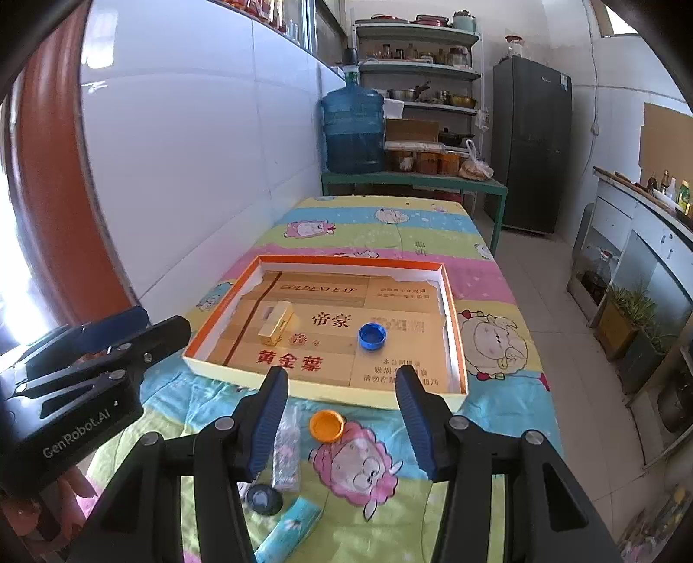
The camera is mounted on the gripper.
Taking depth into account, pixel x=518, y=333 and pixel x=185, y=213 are 0.516 m apart.
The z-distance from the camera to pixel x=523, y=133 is 1.314 m.
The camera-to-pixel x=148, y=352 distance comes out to 0.102 m.
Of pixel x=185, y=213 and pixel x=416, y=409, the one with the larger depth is pixel x=185, y=213.
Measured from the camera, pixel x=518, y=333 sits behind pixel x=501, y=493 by 0.145 m.
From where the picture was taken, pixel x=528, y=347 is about 0.280 m away.
